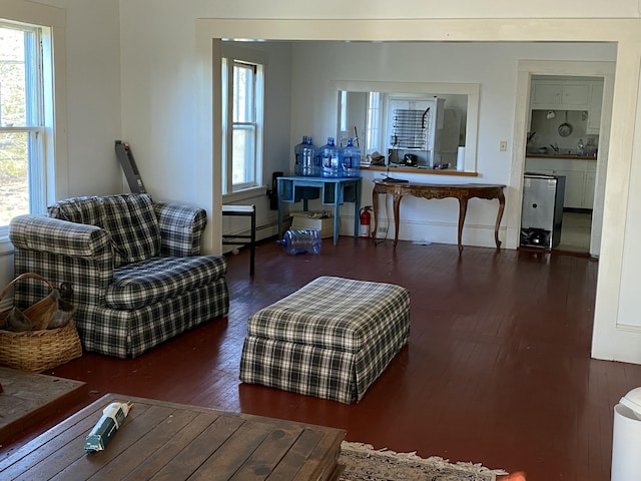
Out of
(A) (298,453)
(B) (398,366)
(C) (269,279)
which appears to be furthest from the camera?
(C) (269,279)

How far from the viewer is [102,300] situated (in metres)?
4.21

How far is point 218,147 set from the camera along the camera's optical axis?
539cm

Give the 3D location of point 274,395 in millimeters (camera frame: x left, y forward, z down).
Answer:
(233, 3764, 792)

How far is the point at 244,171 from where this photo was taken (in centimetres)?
804

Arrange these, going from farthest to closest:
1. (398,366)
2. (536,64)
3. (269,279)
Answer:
(536,64), (269,279), (398,366)

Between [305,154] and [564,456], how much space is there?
5959 millimetres

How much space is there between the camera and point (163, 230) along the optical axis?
16.9 feet

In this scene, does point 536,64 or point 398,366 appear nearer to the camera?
point 398,366

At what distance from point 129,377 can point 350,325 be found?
4.09 ft

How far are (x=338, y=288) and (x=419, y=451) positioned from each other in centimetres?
146

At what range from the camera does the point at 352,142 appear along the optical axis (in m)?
8.75

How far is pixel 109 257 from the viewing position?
13.7ft

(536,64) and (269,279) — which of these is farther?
(536,64)

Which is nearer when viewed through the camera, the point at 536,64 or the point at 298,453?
the point at 298,453

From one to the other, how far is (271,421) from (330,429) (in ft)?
0.67

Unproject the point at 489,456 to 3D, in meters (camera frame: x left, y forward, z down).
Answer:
(-0.72, 3.15, 0.92)

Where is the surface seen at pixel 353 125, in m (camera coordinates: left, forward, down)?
(-0.40, 8.98, -1.40)

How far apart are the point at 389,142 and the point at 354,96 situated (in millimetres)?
705

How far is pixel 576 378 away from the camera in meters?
4.17

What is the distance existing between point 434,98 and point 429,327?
4276mm

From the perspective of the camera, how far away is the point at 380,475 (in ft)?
9.62

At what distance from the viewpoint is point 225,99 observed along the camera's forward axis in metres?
7.27
